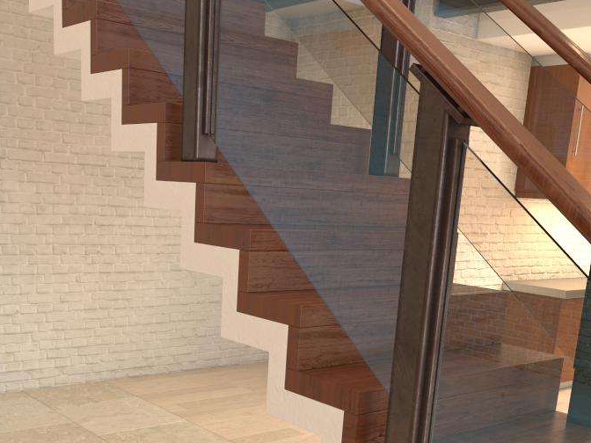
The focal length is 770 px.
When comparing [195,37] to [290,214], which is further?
[195,37]

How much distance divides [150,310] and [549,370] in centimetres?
513

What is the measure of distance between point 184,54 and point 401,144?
3.17 ft

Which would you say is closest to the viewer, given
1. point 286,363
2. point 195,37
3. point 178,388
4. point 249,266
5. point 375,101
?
point 375,101

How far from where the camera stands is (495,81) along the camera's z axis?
2832 mm

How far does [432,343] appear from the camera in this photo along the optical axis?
1828mm

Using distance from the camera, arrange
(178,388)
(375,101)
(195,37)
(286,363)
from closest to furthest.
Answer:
(375,101) < (286,363) < (195,37) < (178,388)

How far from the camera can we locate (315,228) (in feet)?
7.15

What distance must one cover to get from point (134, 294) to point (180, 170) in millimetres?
3888

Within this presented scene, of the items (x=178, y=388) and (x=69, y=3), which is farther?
(x=178, y=388)

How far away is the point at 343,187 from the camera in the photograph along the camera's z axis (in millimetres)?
2100

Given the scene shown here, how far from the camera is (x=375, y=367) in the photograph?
1984 mm

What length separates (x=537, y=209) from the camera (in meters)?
2.67

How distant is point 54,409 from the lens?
17.3 ft

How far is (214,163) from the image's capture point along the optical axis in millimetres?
2530

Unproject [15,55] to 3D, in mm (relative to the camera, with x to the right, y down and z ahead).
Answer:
(-1945, -1121, 5624)

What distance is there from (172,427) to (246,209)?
113 inches

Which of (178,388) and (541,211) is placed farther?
(178,388)

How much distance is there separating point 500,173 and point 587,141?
0.32 meters

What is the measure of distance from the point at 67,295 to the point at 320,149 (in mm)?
4243

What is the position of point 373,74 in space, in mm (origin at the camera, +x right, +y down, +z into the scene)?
(192, -354, 2035)

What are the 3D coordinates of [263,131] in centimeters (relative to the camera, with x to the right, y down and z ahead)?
(-10, -26, 236)

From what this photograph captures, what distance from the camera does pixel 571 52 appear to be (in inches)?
101
